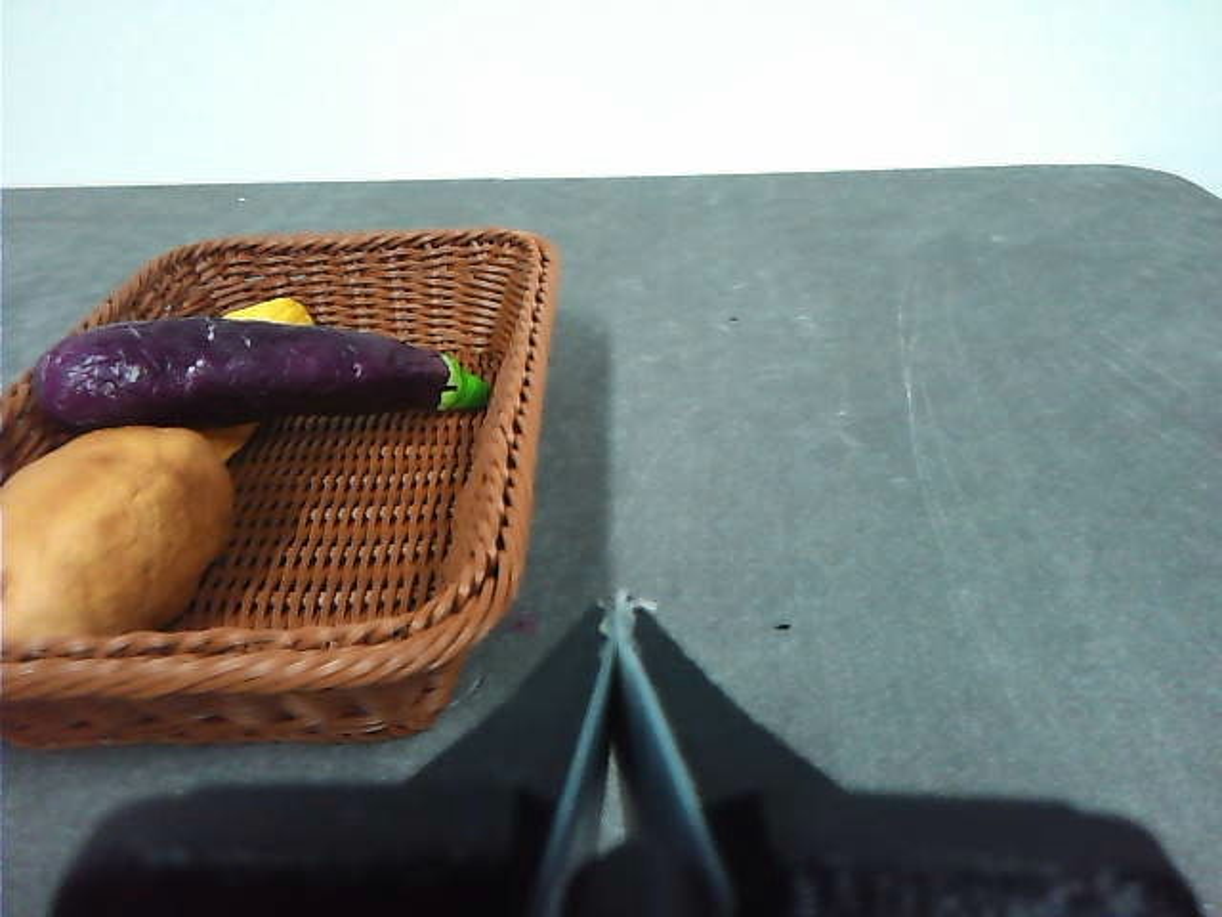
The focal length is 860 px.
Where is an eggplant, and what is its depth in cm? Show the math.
Location: (167, 371)
Endpoints: (35, 374), (462, 367)
Size in the image = sqrt((462 - 35)^2 + (374 - 367)^2) = 427 px
True size: about 15.2 cm
Distance from the camera = focal length * true size / size in the image = 860 * 15.2 / 427 = 30.6 cm
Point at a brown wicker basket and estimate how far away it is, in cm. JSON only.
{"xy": [375, 554], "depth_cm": 30.8}
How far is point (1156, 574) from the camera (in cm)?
30.7
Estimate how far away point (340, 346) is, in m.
0.327
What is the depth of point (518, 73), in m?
0.661
